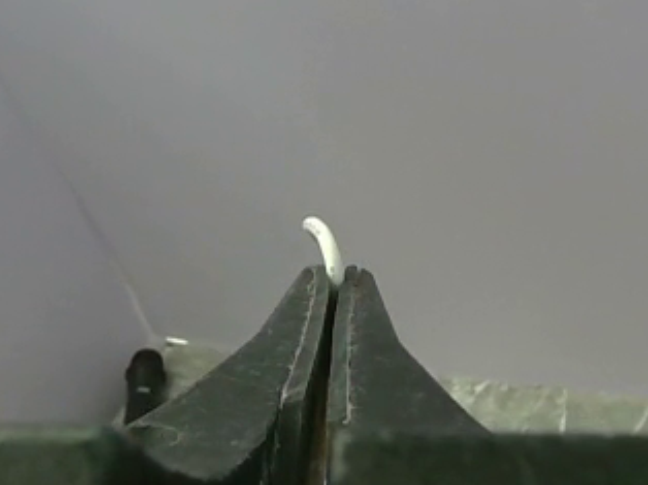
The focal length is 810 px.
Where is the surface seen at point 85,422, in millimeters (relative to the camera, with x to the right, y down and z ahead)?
(-302, 227, 1062)

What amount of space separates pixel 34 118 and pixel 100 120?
0.342ft

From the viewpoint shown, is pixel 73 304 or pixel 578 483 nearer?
pixel 578 483

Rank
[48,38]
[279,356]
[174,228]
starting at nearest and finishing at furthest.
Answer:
[279,356], [48,38], [174,228]

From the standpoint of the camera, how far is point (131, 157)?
0.931 metres

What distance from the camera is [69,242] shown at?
1.034 m

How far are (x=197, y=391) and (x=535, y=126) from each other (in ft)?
2.045

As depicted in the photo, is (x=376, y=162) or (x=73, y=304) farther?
(x=73, y=304)

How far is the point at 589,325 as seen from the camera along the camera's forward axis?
0.793 metres

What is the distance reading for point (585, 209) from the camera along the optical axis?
706 mm

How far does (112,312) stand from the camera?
1102 millimetres

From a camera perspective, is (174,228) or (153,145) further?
(174,228)

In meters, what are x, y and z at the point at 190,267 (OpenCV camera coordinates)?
(-0.164, 0.029, 1.019)

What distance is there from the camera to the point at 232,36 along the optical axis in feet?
2.459

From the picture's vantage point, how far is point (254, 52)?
2.460 ft

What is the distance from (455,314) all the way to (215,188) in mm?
295

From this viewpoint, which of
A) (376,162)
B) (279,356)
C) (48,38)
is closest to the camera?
(279,356)

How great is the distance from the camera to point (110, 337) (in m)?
1.099

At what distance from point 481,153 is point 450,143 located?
2.9cm

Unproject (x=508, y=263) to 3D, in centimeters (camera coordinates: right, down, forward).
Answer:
(18.0, 2.0, 78.7)

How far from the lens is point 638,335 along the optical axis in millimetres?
772

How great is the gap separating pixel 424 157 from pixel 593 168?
0.507 feet

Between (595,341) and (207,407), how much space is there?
2.545 feet
